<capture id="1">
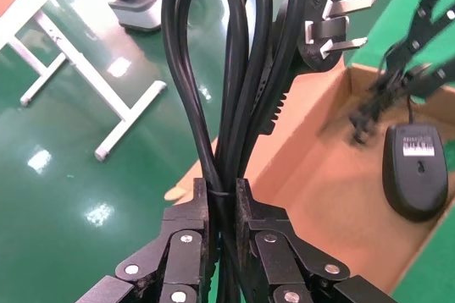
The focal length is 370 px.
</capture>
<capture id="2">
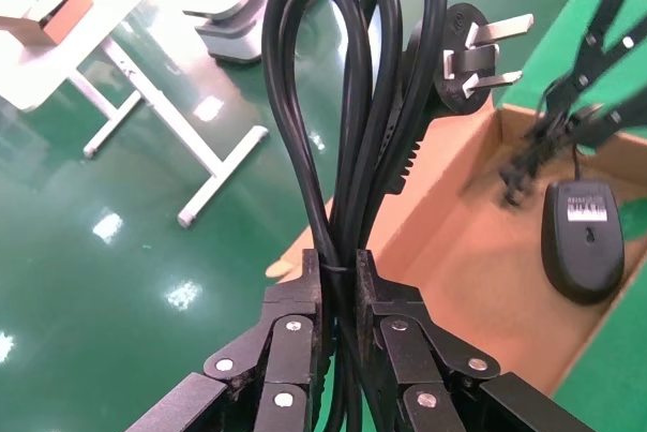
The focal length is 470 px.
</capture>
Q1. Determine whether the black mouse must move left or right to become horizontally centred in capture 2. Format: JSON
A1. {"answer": "left"}

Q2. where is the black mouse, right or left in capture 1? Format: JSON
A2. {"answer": "right"}

